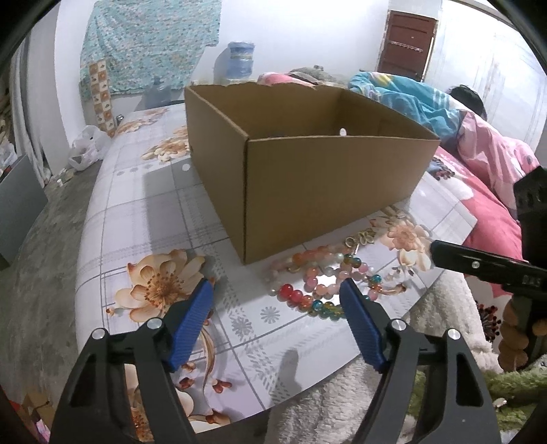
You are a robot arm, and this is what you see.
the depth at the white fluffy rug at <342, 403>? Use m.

I'd estimate 0.110 m.

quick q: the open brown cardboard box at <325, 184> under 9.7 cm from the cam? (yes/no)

No.

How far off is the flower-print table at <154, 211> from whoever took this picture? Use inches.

Roughly 8.4 in.

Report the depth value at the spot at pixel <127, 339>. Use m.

0.061 m from the camera.

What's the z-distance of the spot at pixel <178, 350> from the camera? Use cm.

The depth is 6.4 cm.

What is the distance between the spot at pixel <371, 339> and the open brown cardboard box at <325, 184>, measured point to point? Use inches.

It's about 4.5 in.

